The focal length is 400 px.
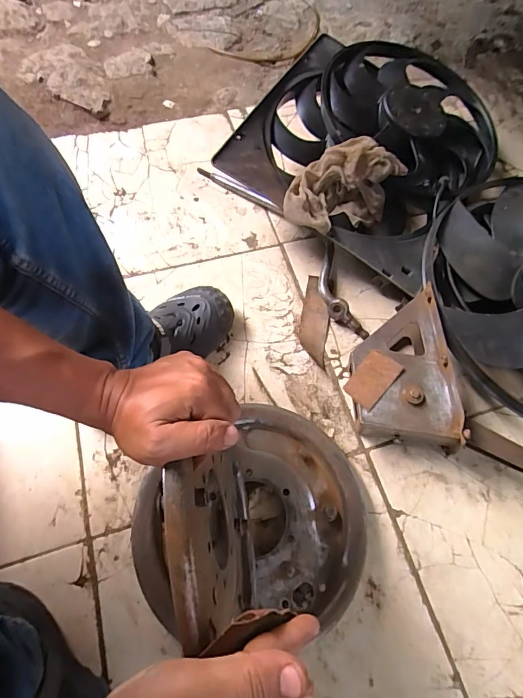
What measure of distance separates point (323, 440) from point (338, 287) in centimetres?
28.2

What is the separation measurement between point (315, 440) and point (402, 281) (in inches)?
12.06

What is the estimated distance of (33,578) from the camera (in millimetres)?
527

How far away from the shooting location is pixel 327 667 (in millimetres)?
502

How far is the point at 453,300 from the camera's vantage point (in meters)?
0.662

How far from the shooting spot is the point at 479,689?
1.640 ft

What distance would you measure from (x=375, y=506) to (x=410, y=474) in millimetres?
72

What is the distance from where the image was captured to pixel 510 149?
0.832m

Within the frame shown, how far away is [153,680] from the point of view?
210mm

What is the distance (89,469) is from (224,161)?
1.684 feet

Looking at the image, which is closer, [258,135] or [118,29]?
[258,135]

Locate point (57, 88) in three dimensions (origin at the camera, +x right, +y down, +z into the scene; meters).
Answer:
(-0.435, -0.555, 0.835)

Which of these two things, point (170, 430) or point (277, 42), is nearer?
point (170, 430)

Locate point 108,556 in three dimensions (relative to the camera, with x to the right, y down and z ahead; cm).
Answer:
(-20.1, 27.1, 54.1)

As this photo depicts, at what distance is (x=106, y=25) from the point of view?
94.6 centimetres

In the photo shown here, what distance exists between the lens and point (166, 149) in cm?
82.4

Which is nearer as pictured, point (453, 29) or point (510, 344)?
point (510, 344)

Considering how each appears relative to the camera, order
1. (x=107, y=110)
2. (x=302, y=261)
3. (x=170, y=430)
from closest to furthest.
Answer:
(x=170, y=430), (x=302, y=261), (x=107, y=110)

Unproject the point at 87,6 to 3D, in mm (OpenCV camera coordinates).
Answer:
(-432, -851, 964)

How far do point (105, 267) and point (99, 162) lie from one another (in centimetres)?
52.3

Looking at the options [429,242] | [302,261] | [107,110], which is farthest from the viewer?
[107,110]

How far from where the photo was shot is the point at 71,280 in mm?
383

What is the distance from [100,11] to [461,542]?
4.410 feet
